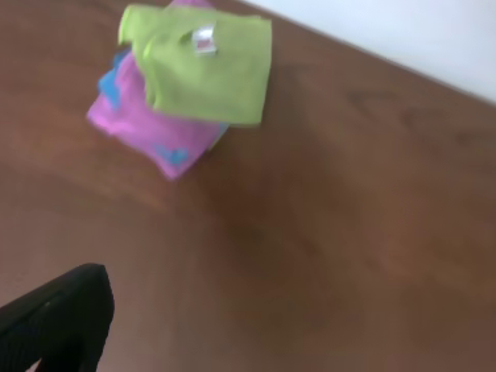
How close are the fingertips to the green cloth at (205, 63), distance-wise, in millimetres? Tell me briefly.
Estimated at 377 mm.
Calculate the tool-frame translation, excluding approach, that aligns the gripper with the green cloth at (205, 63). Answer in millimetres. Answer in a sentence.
Shift 102 mm to the left and 56 mm down.
